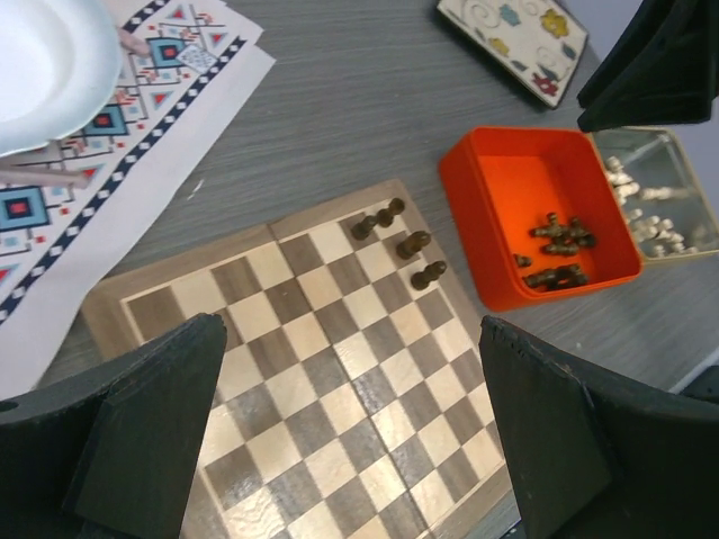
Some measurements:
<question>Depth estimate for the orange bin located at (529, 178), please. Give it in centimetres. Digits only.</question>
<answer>53.5</answer>
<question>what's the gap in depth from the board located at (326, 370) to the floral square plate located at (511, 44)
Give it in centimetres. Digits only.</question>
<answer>26.6</answer>
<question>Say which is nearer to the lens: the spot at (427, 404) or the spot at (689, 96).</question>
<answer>spot at (689, 96)</answer>
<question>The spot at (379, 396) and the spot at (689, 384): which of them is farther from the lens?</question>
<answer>spot at (689, 384)</answer>
